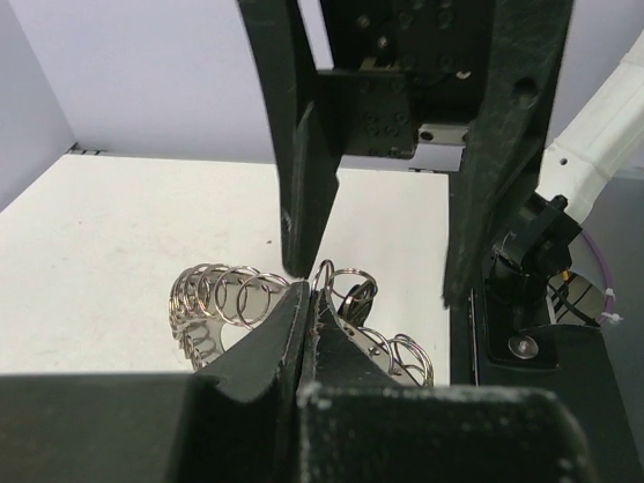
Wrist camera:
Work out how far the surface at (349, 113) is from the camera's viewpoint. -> ~20.4 cm
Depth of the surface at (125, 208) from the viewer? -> ~71.0 cm
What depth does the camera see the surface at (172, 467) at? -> ~3.1 cm
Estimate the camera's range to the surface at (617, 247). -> ~58.3 cm
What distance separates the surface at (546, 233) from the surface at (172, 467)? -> ~45.0 cm
